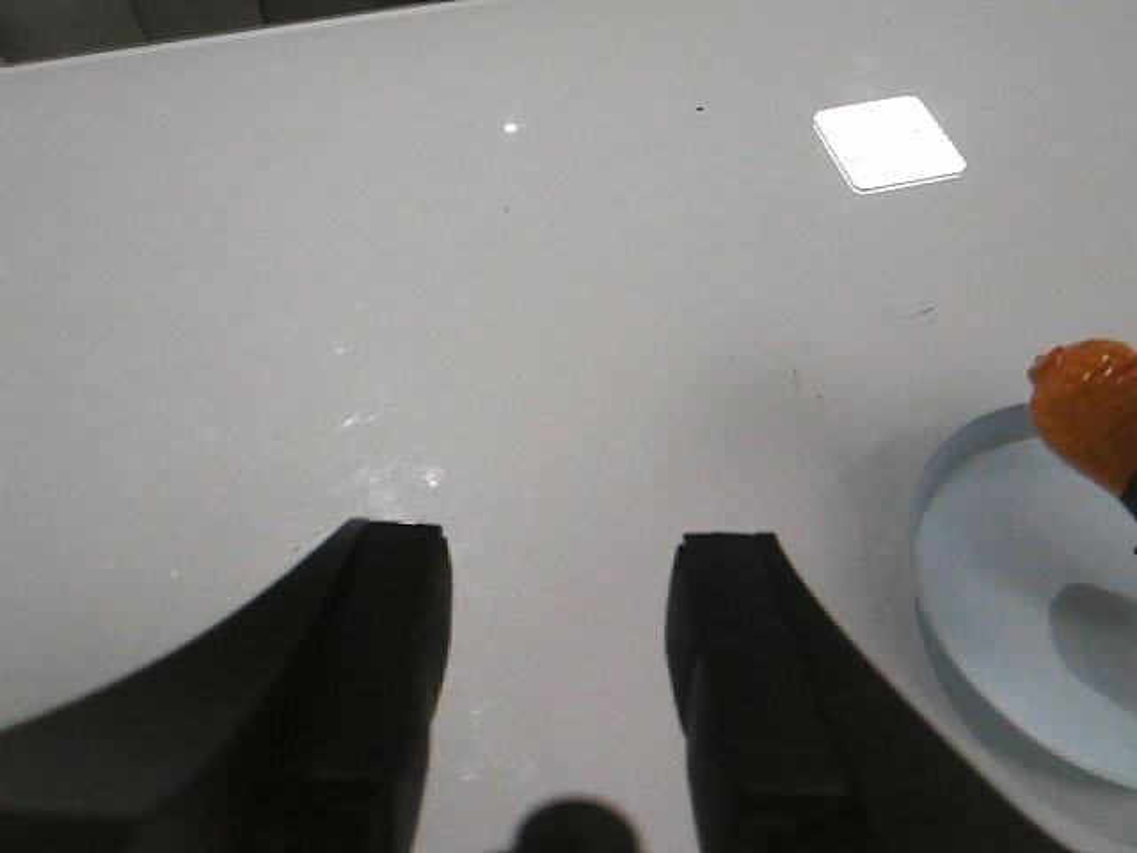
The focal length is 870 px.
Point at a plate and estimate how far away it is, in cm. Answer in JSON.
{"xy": [1024, 560], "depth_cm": 41.0}
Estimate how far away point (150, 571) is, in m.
0.420
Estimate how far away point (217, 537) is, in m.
0.430
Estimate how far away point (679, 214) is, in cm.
56.2
